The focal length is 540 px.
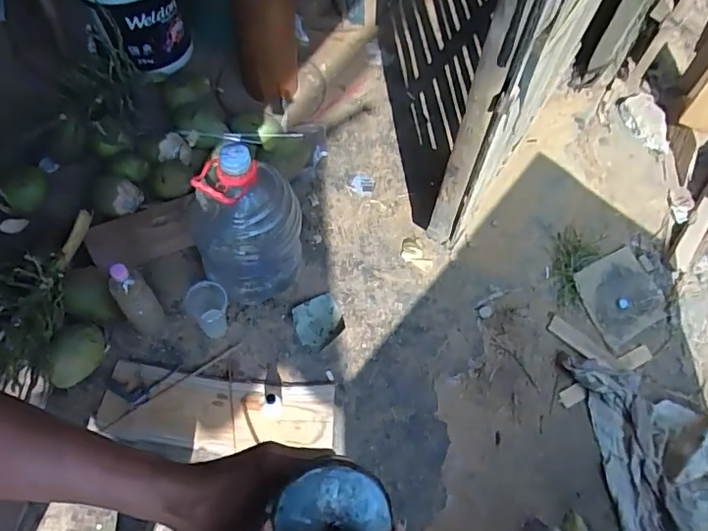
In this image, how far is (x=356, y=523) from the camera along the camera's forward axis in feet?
1.192

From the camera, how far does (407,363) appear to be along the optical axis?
1.337 meters

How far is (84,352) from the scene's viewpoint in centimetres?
119.1

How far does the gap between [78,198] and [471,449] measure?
1.182 metres

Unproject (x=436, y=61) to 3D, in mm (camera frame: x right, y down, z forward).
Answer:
(291, -719, 1910)

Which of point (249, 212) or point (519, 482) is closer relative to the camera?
point (249, 212)

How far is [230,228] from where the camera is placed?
1117 millimetres

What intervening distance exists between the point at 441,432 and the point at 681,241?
967 millimetres

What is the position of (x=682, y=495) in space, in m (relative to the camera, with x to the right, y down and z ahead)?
(0.796, 0.558, 1.319)

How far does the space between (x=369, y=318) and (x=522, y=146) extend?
2.304 ft

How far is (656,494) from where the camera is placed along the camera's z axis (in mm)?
1318

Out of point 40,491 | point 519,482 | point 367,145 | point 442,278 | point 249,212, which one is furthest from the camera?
point 367,145

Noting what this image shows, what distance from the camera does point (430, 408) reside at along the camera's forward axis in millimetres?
1289

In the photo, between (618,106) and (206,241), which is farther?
(618,106)

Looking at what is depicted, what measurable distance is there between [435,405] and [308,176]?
2.346 feet

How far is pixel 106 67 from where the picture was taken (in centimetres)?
154.9

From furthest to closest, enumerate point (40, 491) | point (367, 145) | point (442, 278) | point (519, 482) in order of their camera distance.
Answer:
point (367, 145), point (442, 278), point (519, 482), point (40, 491)

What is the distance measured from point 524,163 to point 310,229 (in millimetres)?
680

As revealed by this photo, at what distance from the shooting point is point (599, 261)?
5.060ft

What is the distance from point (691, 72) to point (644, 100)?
0.480 feet

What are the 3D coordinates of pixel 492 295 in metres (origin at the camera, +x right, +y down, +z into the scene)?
(0.368, 0.079, 1.442)

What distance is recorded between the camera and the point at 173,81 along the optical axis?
1.597 metres
